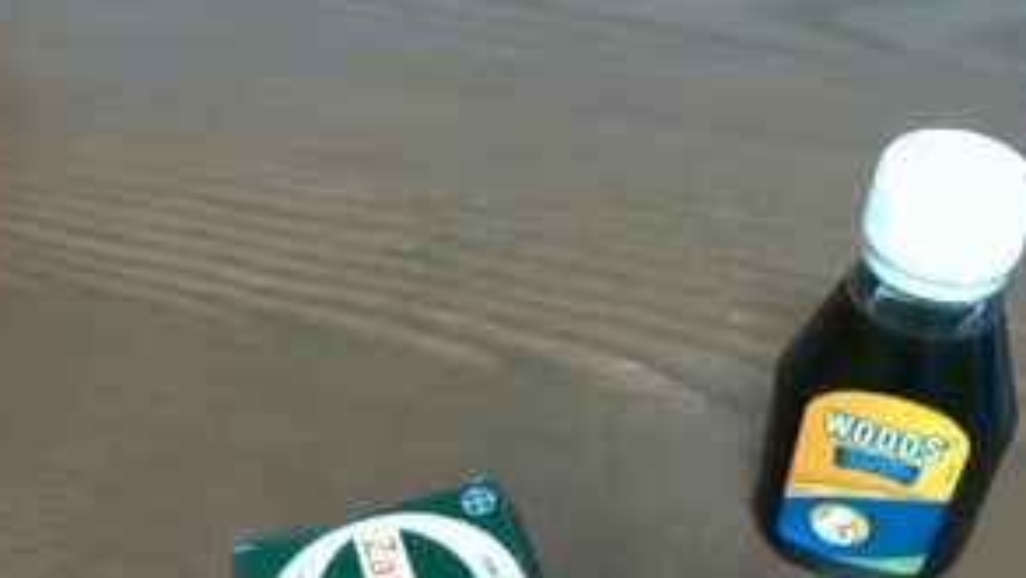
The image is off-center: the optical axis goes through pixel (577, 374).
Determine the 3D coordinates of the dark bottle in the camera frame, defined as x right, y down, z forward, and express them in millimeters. (65, 0, 236)
